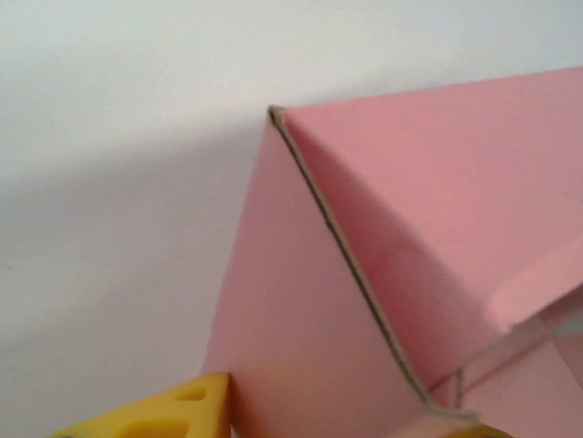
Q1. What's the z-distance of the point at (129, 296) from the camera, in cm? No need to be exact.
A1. 14 cm

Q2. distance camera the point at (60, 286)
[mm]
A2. 130 mm

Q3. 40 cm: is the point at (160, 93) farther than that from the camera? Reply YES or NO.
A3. NO

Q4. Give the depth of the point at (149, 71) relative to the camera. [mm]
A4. 188 mm

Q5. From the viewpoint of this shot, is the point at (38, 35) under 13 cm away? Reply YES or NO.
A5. NO

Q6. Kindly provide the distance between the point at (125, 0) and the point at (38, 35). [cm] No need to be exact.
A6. 5 cm

